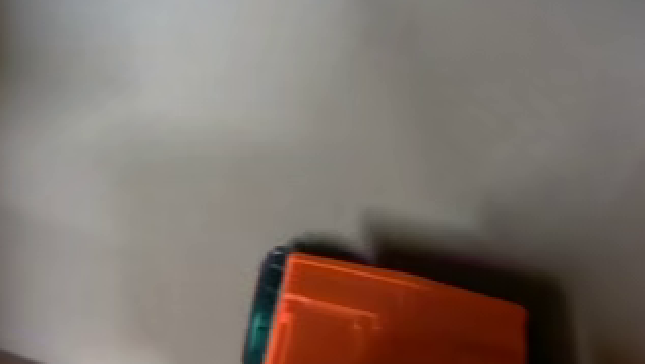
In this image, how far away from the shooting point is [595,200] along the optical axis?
0.151 metres

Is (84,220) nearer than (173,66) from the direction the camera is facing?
No

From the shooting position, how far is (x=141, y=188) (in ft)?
0.547

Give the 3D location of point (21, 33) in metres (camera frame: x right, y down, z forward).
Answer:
(-0.069, -0.034, 0.148)

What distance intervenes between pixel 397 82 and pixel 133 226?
8.1 centimetres

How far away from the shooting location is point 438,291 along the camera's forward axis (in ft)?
0.495

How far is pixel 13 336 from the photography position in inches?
8.09

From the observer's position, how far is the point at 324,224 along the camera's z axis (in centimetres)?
16.5

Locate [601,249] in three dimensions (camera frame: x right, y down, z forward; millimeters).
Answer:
(62, 15, 149)

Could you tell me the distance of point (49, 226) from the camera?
178 mm

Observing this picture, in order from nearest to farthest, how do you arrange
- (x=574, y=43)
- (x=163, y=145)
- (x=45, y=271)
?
(x=574, y=43)
(x=163, y=145)
(x=45, y=271)

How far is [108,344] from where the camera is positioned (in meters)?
0.201

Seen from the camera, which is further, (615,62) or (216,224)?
(216,224)

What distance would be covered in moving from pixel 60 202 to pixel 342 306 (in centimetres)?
8.2

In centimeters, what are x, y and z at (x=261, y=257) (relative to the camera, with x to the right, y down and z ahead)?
(-1.6, 2.0, 17.3)

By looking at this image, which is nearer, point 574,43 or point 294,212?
point 574,43

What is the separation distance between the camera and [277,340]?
0.456 ft

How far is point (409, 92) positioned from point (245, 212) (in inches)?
2.05

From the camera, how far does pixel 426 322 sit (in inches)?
5.73

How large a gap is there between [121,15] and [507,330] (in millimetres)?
109

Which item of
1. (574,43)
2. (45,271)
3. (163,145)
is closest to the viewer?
(574,43)

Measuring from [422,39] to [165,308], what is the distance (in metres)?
0.106

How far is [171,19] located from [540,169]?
0.088 meters
